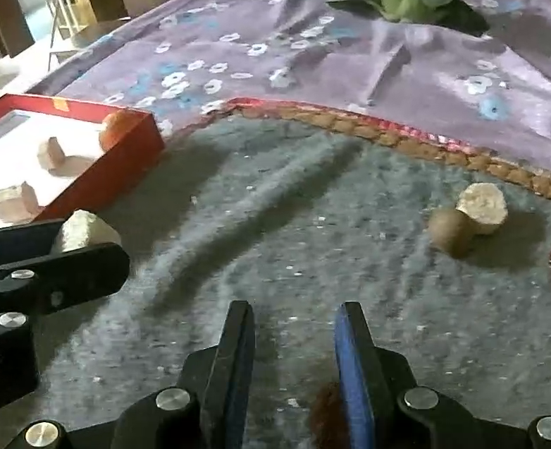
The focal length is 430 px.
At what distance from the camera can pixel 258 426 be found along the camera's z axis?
160mm

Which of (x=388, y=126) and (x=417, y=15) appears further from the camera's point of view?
(x=417, y=15)

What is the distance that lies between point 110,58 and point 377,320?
0.442 meters

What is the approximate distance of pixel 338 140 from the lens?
26.5 centimetres

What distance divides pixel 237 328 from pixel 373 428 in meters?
0.050

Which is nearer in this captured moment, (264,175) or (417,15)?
(264,175)

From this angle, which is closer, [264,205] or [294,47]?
[264,205]

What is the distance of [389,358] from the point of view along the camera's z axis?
0.093m

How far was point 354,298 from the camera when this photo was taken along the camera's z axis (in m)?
0.196

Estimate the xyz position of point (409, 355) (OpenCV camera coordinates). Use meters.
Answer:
(0.056, 0.055, 0.172)

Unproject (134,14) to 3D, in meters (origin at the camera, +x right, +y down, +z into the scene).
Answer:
(-0.614, -0.898, 1.655)

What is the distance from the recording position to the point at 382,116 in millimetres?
277

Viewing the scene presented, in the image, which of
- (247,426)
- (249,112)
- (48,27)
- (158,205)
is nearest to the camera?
(247,426)

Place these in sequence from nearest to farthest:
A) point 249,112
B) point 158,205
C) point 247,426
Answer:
1. point 247,426
2. point 158,205
3. point 249,112

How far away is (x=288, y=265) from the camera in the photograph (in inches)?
8.44

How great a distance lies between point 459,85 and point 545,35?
0.171 metres

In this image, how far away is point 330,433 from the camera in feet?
0.489

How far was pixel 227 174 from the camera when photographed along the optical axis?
269 millimetres

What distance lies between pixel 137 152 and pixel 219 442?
235 mm

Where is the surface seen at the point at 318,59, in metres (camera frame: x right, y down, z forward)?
(0.037, -0.145, 0.365)

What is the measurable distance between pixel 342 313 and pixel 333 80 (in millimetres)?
263

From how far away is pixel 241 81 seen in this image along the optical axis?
0.354 m

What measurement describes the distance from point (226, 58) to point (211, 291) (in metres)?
0.272
